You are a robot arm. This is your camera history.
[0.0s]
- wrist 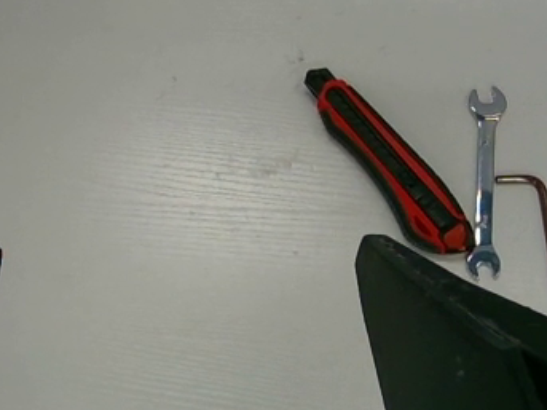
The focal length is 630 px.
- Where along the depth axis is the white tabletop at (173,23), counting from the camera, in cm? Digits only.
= 47.4
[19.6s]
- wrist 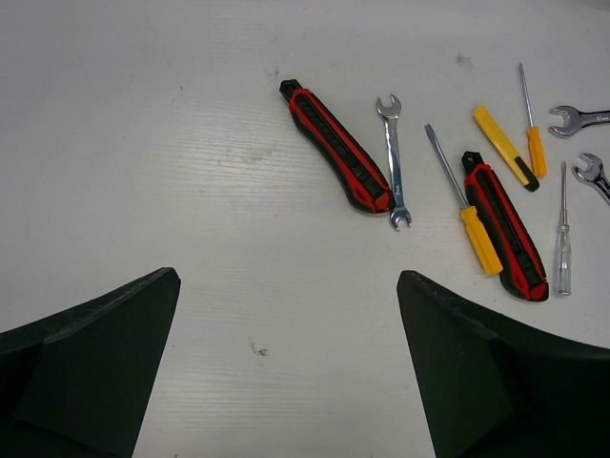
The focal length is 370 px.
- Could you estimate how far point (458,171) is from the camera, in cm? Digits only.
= 37.1
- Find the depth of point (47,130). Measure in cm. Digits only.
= 35.8
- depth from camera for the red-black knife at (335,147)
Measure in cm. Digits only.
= 34.9
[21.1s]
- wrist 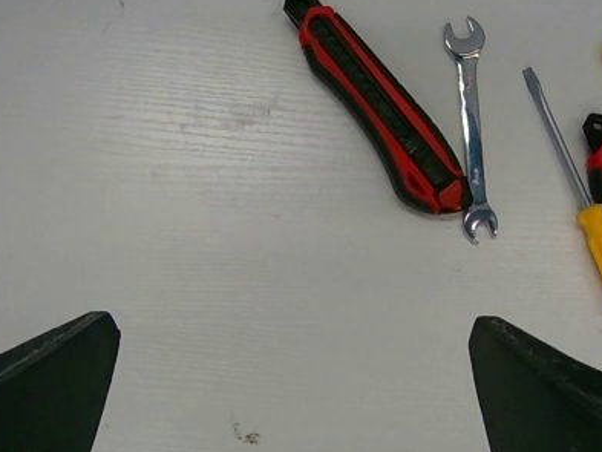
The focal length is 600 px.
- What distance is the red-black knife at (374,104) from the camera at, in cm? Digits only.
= 34.4
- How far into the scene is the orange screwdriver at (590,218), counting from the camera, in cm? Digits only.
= 34.7
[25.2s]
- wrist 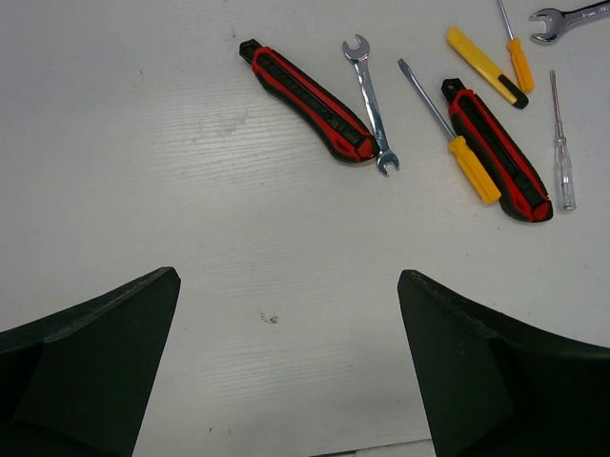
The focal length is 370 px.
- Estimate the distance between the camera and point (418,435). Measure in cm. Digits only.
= 35.5
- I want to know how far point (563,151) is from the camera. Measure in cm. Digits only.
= 35.1
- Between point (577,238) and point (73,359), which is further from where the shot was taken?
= point (577,238)
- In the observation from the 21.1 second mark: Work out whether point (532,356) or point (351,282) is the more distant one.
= point (351,282)
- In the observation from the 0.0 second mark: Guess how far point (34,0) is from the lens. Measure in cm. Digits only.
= 48.2
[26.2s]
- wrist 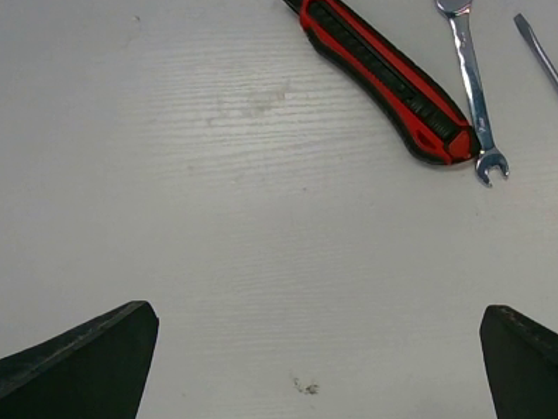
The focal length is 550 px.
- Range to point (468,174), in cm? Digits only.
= 34.6
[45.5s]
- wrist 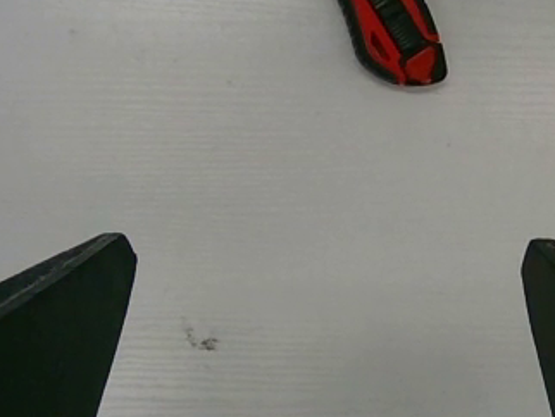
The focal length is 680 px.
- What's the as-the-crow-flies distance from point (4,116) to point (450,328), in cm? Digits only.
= 24.2
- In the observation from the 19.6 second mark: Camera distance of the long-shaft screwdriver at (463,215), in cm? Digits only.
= 36.0
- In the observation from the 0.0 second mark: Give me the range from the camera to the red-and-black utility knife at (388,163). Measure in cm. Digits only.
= 42.3
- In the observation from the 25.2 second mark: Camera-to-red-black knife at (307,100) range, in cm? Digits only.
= 33.5
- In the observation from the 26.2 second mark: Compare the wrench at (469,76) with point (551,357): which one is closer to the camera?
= point (551,357)
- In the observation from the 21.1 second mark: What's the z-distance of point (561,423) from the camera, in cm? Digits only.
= 9.4
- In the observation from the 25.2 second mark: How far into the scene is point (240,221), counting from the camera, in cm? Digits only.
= 35.4
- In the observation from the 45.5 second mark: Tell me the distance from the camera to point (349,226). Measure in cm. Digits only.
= 33.6
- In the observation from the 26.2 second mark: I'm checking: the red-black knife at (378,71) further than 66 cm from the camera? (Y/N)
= N
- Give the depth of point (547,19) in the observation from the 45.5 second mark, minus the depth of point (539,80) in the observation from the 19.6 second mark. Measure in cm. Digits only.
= -6.1
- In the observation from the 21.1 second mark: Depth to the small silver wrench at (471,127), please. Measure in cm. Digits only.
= 36.0
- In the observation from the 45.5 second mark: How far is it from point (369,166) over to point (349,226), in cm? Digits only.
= 3.2
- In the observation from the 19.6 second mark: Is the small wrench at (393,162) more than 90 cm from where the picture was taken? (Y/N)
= N
